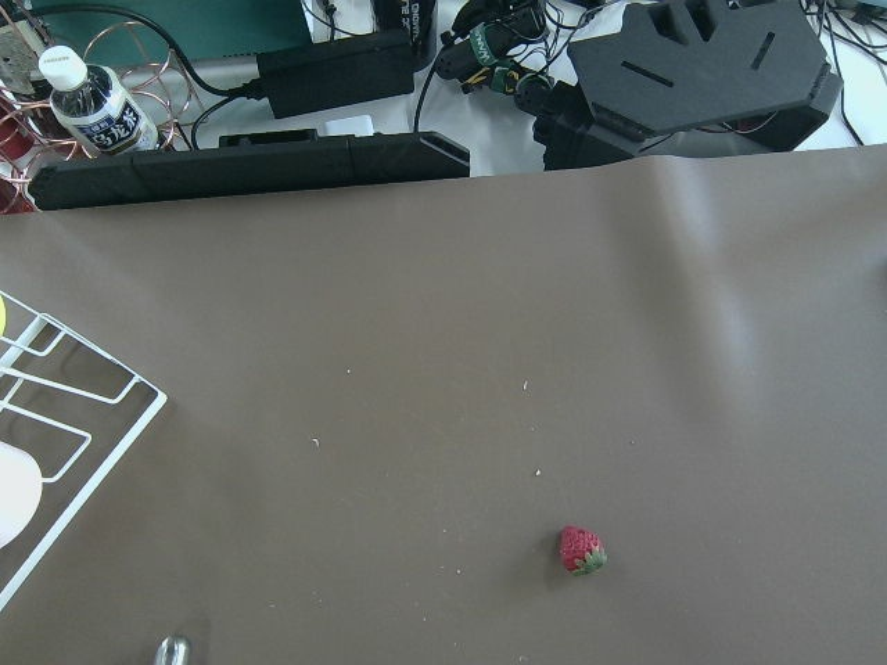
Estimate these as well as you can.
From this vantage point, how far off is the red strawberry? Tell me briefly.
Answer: Depth: 46.2 cm.
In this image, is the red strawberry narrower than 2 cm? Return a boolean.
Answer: False
